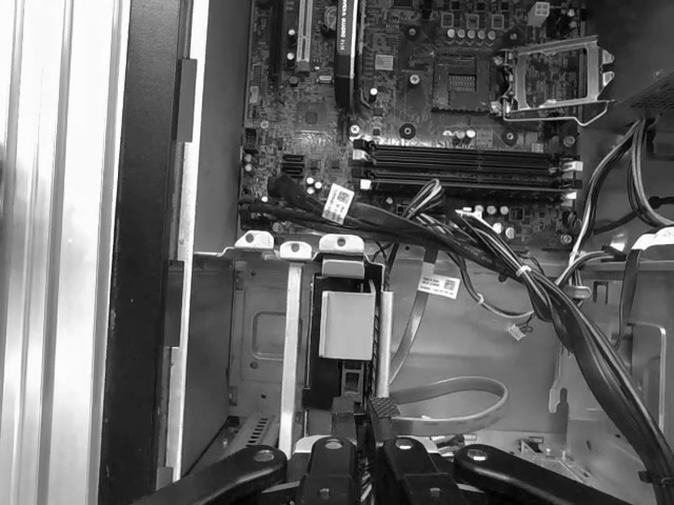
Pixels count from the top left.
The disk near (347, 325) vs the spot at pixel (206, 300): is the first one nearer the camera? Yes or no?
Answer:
yes
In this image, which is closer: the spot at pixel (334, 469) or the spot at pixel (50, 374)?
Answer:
spot at pixel (334, 469)
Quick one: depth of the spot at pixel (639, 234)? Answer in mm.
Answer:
306
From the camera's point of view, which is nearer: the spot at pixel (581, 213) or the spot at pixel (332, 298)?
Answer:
spot at pixel (332, 298)
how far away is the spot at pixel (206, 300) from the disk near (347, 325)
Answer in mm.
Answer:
121
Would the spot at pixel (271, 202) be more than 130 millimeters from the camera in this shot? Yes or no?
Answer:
yes
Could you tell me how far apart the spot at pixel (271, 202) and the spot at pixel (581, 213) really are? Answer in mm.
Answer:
229
